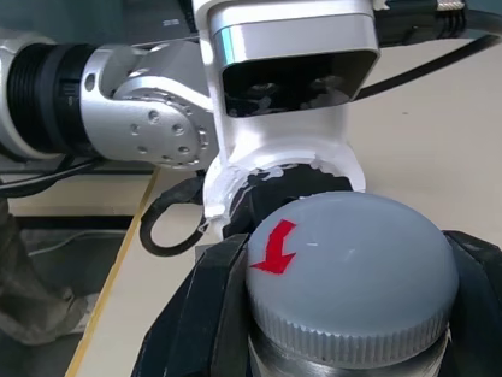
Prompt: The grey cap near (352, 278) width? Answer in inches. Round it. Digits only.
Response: 2

